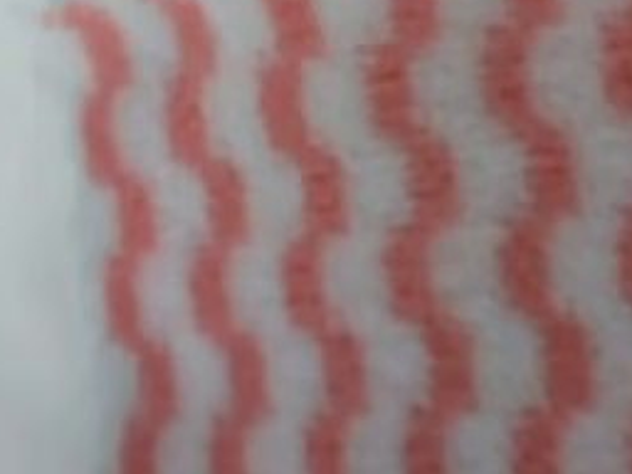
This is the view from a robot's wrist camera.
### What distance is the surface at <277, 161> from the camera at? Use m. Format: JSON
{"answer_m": 0.168}

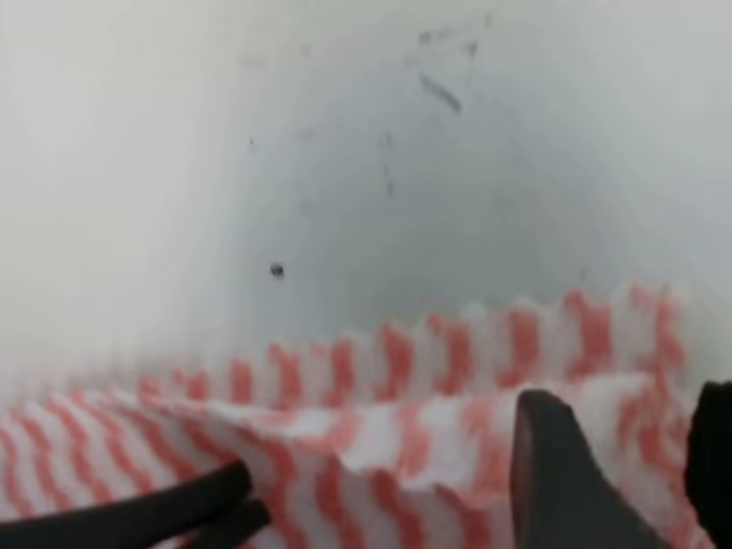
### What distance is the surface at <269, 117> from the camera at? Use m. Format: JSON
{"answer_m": 0.191}

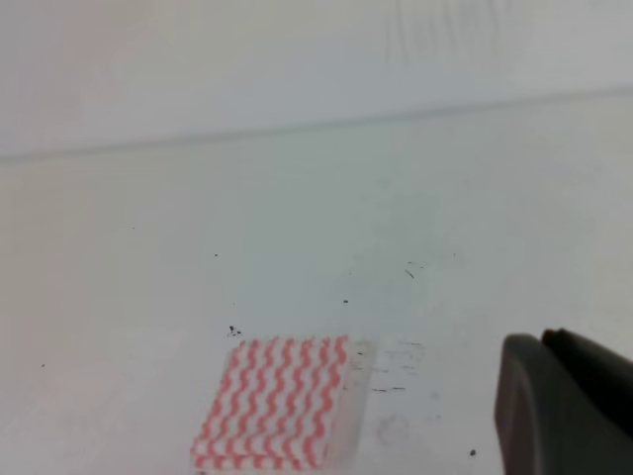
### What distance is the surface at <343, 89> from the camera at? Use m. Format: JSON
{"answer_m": 0.744}

